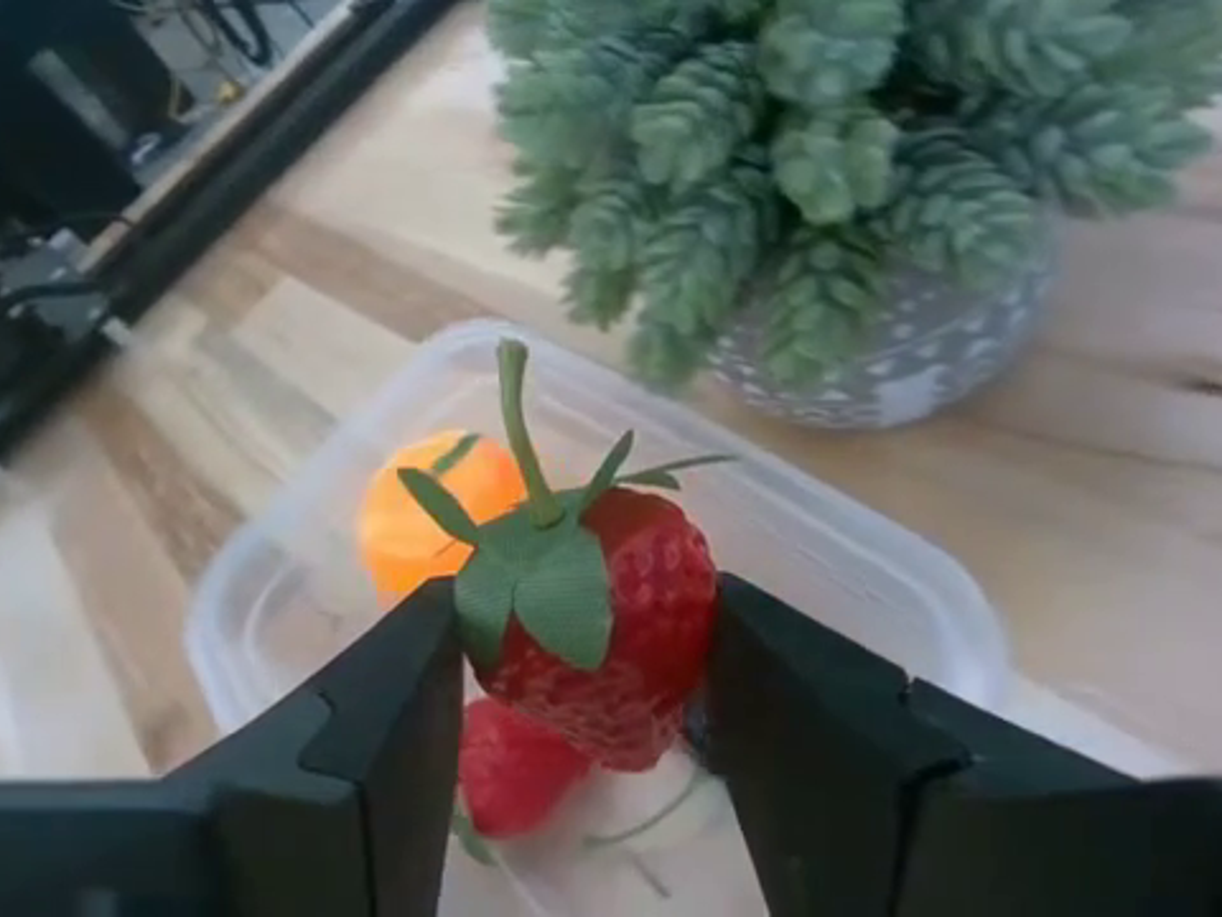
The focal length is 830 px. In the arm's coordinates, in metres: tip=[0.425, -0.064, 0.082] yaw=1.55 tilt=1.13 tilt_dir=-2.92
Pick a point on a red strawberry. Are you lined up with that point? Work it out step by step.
Red strawberry: pixel (591, 612)
Where the gripper would land if lowered vertically: (583, 604)
Gap right in the picture ~ 0.007 m
Gap up in the picture ~ -0.012 m
Picture right, in the arm's axes = (cos(yaw), sin(yaw)) = (cos(1.55), sin(1.55)) = (0.021, 1.000)
Picture up, in the arm's axes = (-sin(yaw), cos(yaw)) = (-1.000, 0.021)
Move = gap right * picture right + gap up * picture up = 0.007 * (0.021, 1.000) + (-0.012) * (-1.000, 0.021) = (0.012, 0.007) m
New position = tip + move = (0.425, -0.064) + (0.012, 0.007) = (0.437, -0.057) m
Length of the move = sqrt(0.012**2 + 0.007**2) = 0.014 m
Lined up (within 0.02 m)? 0.014 < 0.02, so yes
